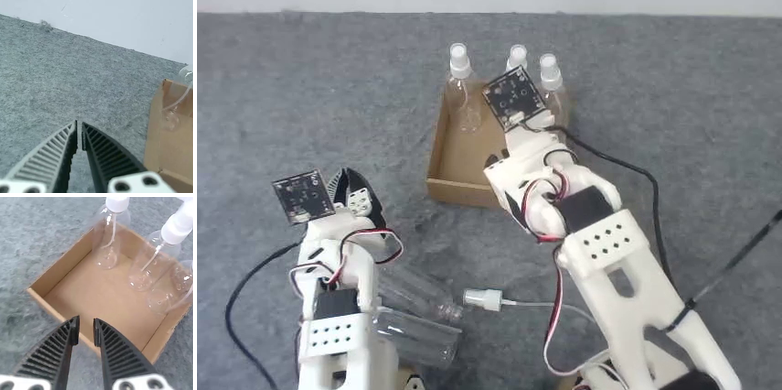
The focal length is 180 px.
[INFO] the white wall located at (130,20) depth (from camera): 38.9 cm
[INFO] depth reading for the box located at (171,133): 26.4 cm
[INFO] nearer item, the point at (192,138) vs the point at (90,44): The point at (192,138)
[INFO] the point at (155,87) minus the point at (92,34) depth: -9.3 cm
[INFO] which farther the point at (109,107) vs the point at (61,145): The point at (109,107)
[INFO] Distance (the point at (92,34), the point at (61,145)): 36.9 cm
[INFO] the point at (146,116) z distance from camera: 28.0 cm
